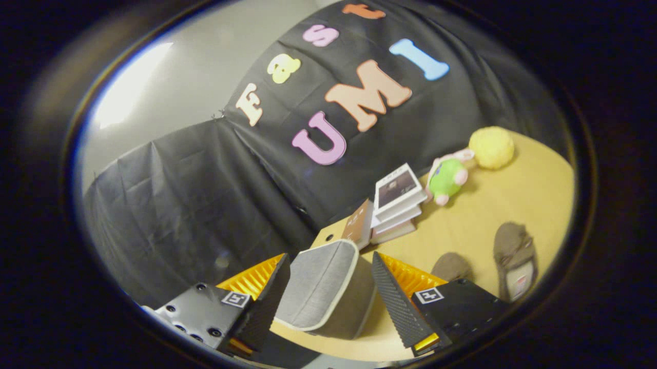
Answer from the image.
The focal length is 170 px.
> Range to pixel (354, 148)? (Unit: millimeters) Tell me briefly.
Pixel (354, 148) lies at roughly 897 mm from the camera.
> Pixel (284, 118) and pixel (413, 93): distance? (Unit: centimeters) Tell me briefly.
The 3D distance between pixel (284, 118) and pixel (413, 93) comes to 77.5 cm.
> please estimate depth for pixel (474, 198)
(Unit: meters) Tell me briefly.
Seen from the camera, pixel (474, 198) lies at a depth of 0.360 m.
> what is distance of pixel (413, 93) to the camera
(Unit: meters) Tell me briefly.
From the viewpoint of this photo, pixel (413, 93) is 0.611 m away.
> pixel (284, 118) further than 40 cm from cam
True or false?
True.
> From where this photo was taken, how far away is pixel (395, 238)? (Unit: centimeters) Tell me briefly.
In this image, the depth of pixel (395, 238) is roughly 48.6 cm.
